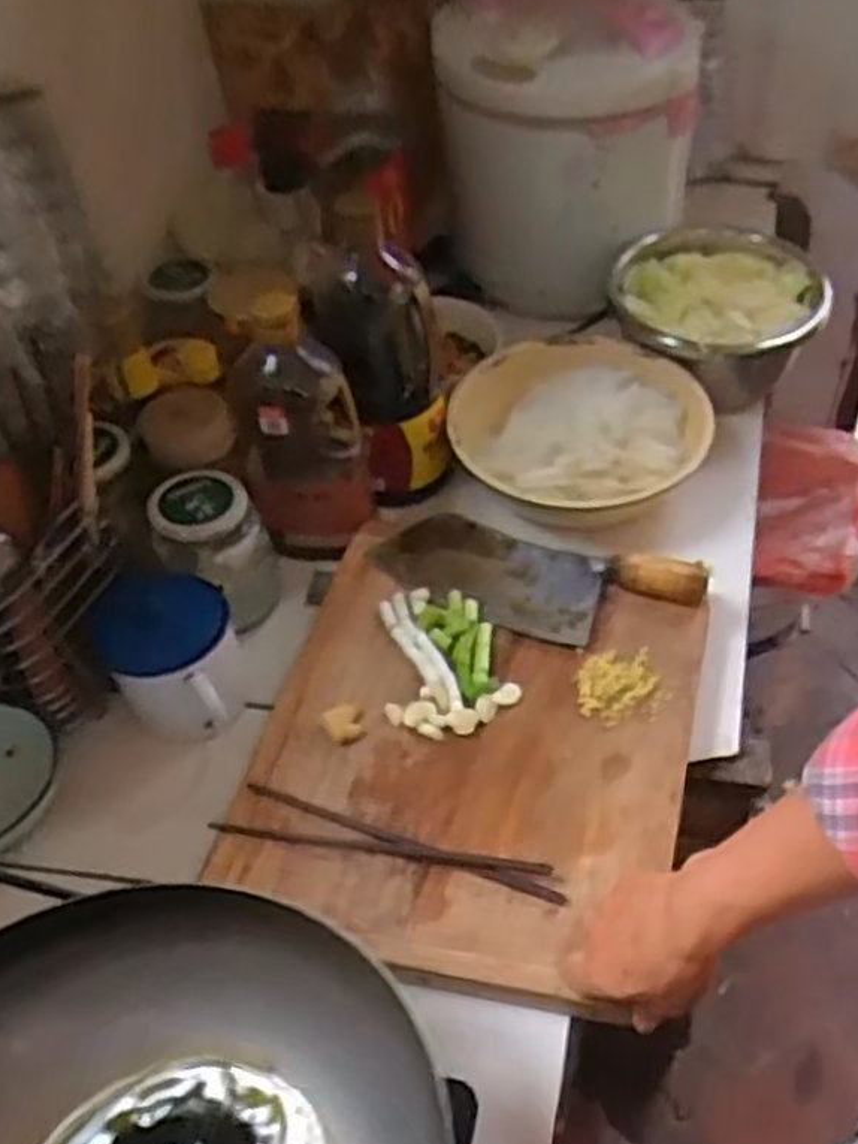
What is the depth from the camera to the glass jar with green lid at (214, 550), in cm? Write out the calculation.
Edge pixels: (177, 474), (255, 630)
Physical size across the line of sight ≈ 14.2 cm
Size in the image = √((255 − 177)² + (630 − 474)²) = 174 px
Focal length ≈ 1000 px
Depth = focal length × physical size ÷ size in the image = 1000 × 14.2 ÷ 174 = 81.6 cm
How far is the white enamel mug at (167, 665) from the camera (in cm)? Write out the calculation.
Edge pixels: (167, 570), (167, 739)
Physical size across the line of sight ≈ 12.9 cm
Size in the image = 739 − 570 = 169 px
Depth = focal length × physical size ÷ size in the image = 1000 × 12.9 ÷ 169 = 76.3 cm
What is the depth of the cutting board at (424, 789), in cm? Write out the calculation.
Edge pixels: (269, 714), (681, 826)
Physical size across the line of sight ≈ 31.5 cm
Size in the image = √((681 − 269)² + (826 − 714)²) = 427 px
Depth = focal length × physical size ÷ size in the image = 1000 × 31.5 ÷ 427 = 73.8 cm
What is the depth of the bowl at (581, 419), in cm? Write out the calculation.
Edge pixels: (446, 429), (715, 429)
Physical size across the line of sight ≈ 25.2 cm
Size in the image = 715 − 446 = 269 px
Depth = focal length × physical size ÷ size in the image = 1000 × 25.2 ÷ 269 = 93.7 cm
